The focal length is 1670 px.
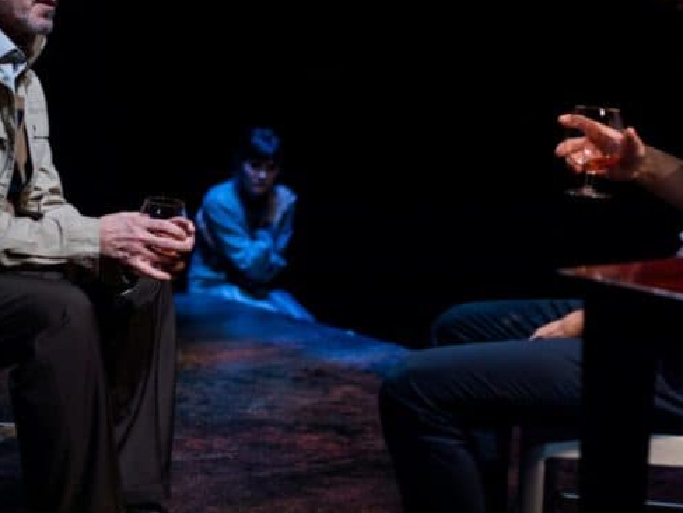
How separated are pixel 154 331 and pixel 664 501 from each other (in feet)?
4.24

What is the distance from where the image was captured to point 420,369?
2.49 m

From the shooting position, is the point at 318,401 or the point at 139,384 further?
the point at 318,401

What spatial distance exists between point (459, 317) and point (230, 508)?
0.96 metres

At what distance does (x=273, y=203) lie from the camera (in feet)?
20.6

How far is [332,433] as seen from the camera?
4.28 m

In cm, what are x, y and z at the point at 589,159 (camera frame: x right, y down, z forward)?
(40, -16, 272)

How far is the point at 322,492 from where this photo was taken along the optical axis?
3760 millimetres

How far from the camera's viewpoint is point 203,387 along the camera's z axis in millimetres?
4813

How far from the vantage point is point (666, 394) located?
2.43 m

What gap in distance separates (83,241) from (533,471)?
3.32ft

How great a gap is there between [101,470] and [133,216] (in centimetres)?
45

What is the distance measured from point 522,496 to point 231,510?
1289mm

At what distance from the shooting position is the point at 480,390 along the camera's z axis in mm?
2446

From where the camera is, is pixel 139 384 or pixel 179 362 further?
pixel 179 362

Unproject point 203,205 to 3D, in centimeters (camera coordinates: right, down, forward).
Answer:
(-51, -19, 621)

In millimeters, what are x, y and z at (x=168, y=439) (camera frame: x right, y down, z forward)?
(-337, 356, 3277)

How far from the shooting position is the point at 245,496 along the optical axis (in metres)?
3.73

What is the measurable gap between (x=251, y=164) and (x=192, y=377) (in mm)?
1389

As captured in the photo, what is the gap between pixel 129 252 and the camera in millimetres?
2984
